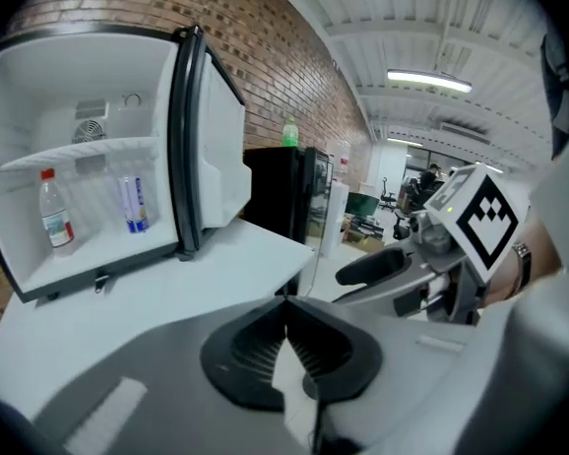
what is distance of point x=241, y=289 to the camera Point x=241, y=289 sits about 258 millimetres away.
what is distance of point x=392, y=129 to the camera Point x=392, y=129 sits about 3704 millimetres away.
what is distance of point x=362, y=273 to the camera Point x=362, y=273 sits about 186 millimetres away.
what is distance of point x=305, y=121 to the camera Point x=305, y=121 sits about 1160 millimetres away.
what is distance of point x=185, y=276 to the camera Point x=185, y=276 sits about 260 millimetres away.
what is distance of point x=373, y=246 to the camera Point x=373, y=246 sits about 1817 millimetres away.
